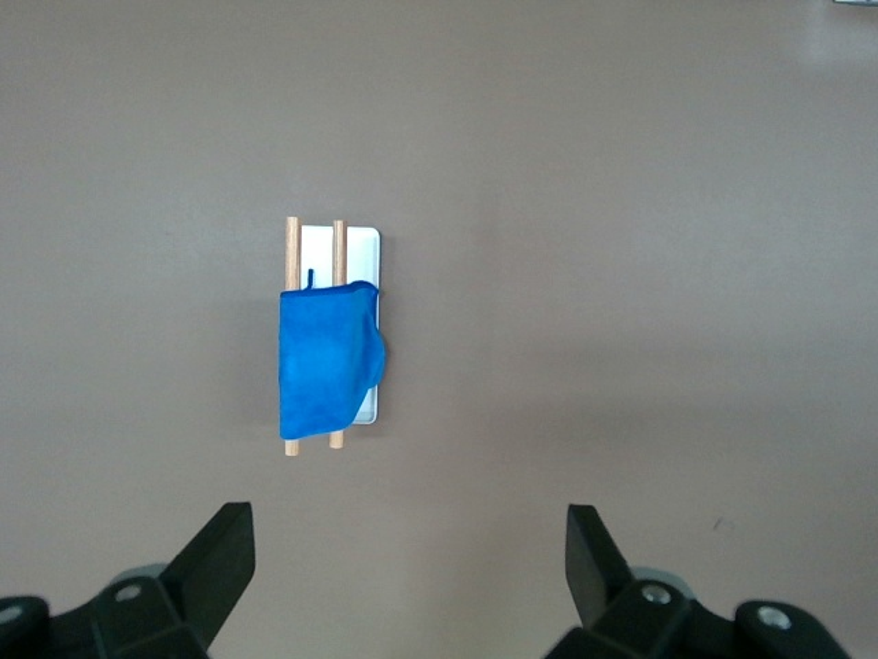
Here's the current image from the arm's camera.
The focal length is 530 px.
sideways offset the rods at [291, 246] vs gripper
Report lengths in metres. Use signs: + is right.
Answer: -0.142
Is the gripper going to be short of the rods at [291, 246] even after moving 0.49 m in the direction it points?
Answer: Nope.
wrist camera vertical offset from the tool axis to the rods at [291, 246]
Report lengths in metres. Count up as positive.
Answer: +0.118
